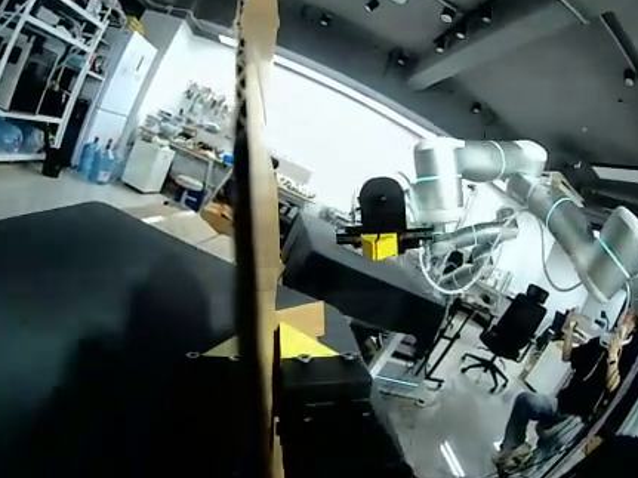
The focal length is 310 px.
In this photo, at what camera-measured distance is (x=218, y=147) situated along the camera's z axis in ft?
14.877

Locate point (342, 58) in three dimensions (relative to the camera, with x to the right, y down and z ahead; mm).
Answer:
(434, -2650, 4086)

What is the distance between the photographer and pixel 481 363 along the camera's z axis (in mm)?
2981

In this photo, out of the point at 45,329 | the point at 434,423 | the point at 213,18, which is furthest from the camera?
the point at 213,18

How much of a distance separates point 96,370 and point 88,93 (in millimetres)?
3984

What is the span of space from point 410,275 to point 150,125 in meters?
4.147

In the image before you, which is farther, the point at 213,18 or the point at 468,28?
the point at 213,18

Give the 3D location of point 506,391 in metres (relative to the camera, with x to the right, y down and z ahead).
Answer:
(2.135, 1.699, 2.705)

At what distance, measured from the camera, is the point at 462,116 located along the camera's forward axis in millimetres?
4461

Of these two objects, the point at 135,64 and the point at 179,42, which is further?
the point at 179,42

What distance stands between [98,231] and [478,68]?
4.382 m

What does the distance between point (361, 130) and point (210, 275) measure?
4797mm

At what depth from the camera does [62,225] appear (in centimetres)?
42.6

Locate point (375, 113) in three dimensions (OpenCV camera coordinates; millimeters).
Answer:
(993, -2073, 4892)

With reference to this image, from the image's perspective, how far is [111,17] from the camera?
2410 mm

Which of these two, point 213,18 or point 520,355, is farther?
point 213,18

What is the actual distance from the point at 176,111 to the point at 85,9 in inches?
101.51

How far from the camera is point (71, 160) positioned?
2.810m

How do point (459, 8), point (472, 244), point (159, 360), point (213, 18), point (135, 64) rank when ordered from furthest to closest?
point (213, 18)
point (135, 64)
point (459, 8)
point (472, 244)
point (159, 360)

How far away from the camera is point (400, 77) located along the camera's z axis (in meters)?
4.236

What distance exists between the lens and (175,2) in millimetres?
3450

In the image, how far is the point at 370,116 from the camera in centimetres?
489.3

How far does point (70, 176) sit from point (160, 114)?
1.932m
